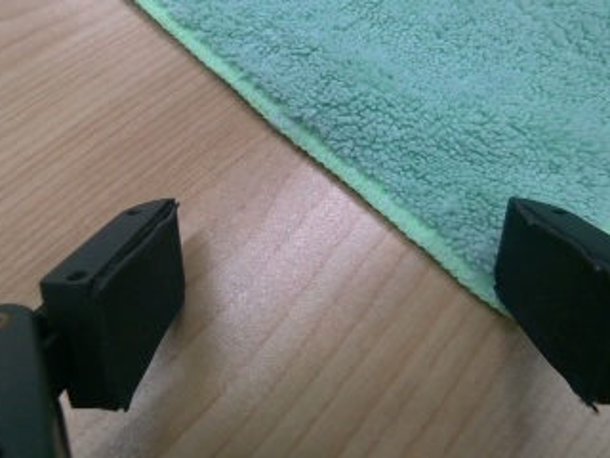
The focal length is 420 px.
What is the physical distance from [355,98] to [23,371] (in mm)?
102

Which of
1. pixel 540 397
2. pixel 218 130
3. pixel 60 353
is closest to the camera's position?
pixel 60 353

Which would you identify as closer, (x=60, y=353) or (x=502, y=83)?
(x=60, y=353)

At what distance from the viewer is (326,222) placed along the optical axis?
4.30 inches

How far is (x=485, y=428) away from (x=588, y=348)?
3.7cm

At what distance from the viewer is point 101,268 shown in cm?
6.5

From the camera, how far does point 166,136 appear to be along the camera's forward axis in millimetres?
119

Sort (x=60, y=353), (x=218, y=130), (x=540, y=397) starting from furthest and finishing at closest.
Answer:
(x=218, y=130)
(x=540, y=397)
(x=60, y=353)

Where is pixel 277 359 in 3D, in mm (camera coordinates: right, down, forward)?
(-6, 31, 98)

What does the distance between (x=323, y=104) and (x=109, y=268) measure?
0.257 feet

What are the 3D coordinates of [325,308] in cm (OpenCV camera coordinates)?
(0.5, 1.9, 10.2)

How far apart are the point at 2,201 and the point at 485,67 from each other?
14.3 cm

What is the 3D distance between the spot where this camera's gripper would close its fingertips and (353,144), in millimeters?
32

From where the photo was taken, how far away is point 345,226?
0.109 meters

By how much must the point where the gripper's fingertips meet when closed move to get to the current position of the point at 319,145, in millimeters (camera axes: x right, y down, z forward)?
(-8, -31, 3)

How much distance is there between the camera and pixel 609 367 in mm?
62

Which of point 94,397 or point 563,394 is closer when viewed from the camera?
point 94,397

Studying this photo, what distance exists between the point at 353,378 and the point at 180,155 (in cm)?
7.5

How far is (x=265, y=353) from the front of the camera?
0.098m

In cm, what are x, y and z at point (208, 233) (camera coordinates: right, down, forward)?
(-2.5, 0.1, 10.8)

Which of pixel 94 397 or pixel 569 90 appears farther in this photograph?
pixel 569 90

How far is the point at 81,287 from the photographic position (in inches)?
2.42

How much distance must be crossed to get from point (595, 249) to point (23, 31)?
0.543 ft

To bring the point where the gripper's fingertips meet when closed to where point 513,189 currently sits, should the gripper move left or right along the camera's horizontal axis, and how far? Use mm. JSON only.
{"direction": "right", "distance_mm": 42}

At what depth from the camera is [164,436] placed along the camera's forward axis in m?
0.092

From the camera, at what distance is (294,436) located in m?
0.092

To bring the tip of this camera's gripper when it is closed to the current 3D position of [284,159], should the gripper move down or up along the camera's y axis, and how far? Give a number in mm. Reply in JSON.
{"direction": "up", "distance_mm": 27}
